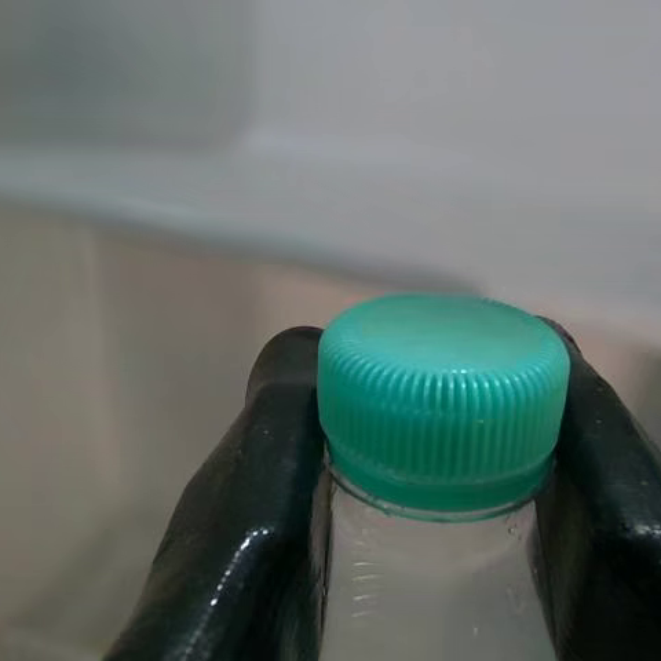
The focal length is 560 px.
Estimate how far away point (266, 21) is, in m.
0.156
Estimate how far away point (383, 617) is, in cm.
7.6
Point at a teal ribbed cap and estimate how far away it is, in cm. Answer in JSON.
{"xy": [441, 389], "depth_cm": 5.8}
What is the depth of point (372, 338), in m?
0.066
